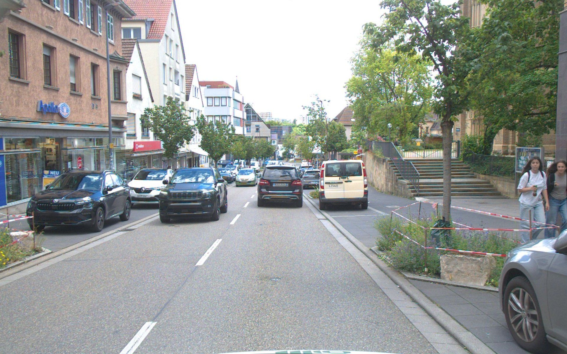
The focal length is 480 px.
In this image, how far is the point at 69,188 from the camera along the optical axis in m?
14.2

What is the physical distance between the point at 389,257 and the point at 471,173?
65.8 ft

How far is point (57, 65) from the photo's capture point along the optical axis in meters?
19.9

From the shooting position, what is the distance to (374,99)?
50091mm

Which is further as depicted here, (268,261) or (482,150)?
(482,150)

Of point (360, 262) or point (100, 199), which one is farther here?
point (100, 199)

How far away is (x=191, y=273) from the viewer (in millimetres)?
7332

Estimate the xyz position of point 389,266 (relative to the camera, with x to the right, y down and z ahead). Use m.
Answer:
(1.66, 1.44, 7.75)

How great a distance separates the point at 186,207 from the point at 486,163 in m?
17.3

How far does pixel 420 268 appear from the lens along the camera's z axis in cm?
723

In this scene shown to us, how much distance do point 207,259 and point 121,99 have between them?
70.0 feet

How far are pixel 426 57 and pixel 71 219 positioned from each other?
359 inches

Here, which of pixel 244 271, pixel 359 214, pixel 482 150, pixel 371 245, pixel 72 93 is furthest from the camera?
pixel 482 150

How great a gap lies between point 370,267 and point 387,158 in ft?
67.1

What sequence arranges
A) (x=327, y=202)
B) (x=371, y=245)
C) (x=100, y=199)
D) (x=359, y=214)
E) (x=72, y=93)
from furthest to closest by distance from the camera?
(x=72, y=93), (x=327, y=202), (x=359, y=214), (x=100, y=199), (x=371, y=245)

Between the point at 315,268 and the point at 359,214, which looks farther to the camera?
the point at 359,214

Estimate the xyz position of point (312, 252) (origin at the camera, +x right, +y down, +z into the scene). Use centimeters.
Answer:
(48, 143, 918)

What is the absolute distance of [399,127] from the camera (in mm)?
50022

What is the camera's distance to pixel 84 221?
1203cm

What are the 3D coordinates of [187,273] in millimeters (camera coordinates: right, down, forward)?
(-1519, 1429, 7204)

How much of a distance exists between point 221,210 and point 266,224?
265 centimetres

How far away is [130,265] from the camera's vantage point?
8.07 meters

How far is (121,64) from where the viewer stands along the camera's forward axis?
2702 cm
